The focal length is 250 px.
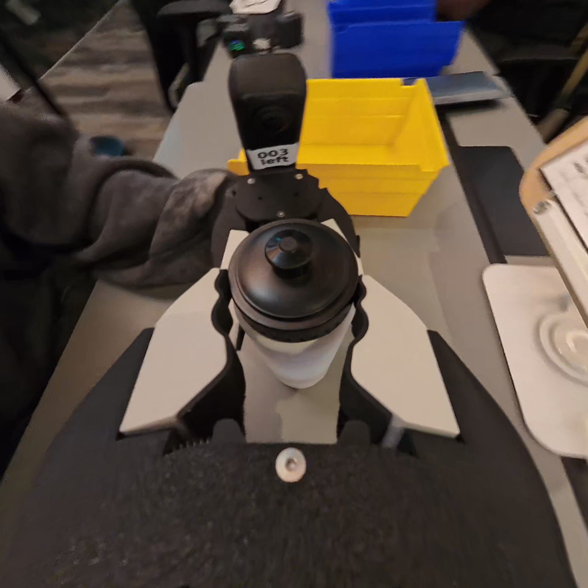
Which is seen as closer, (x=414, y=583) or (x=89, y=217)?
(x=414, y=583)

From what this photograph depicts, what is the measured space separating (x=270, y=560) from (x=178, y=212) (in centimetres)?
30.8

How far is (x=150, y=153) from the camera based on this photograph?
1.594 m

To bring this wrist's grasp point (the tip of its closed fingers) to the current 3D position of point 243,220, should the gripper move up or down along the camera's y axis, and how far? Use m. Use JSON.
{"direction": "up", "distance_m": 0.049}

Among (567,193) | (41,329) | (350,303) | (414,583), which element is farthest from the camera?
(41,329)

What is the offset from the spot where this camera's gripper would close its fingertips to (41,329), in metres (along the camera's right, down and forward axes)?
(-0.326, 0.056, 0.176)

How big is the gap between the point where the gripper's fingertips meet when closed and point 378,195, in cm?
28.5

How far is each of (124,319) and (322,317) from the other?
33.6cm

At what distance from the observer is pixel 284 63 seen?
0.442 ft

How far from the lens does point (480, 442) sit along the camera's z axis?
0.057 metres

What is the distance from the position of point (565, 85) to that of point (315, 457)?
1.431 m

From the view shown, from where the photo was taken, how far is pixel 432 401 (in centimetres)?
6.5

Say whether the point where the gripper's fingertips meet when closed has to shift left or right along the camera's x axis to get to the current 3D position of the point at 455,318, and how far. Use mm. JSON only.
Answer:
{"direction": "right", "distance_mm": 211}

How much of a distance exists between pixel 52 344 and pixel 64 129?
27.5 centimetres

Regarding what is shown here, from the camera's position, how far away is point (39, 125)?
0.937 feet

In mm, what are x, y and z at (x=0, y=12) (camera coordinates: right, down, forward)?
(-2791, -2677, 2345)

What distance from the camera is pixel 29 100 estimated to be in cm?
202.1

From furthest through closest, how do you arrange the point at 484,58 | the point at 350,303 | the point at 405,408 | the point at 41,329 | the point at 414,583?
1. the point at 484,58
2. the point at 41,329
3. the point at 350,303
4. the point at 405,408
5. the point at 414,583

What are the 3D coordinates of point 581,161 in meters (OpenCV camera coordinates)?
(0.258, -0.119, 0.221)

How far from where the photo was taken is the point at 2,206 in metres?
0.284

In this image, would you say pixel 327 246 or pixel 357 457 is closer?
pixel 357 457

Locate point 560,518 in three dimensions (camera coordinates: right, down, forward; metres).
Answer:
(0.249, 0.209, 0.230)

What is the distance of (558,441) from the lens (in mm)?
253

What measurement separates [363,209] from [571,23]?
1.107 metres

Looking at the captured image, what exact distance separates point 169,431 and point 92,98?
9.582 ft

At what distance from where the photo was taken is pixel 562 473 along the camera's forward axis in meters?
0.245

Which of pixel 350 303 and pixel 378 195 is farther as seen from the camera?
pixel 378 195
